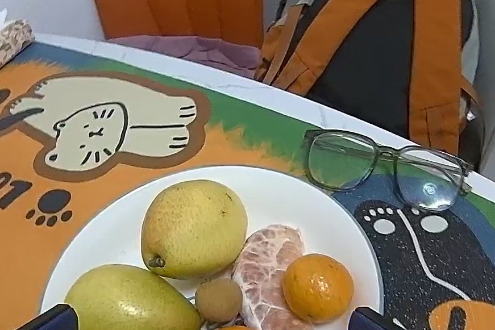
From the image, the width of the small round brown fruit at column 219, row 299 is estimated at 2.6cm.
